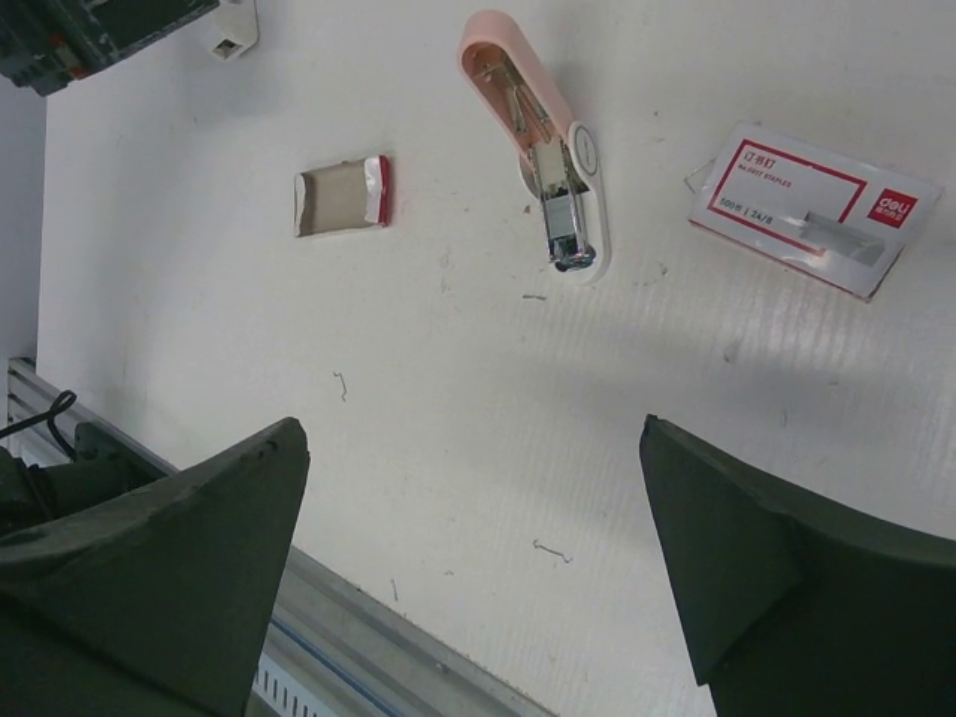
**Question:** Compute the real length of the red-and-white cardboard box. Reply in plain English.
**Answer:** around 6.7 cm

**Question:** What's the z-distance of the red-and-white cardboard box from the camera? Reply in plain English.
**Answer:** Close to 19.2 cm.

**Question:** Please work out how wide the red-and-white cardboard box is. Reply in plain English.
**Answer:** Something like 3.8 cm.

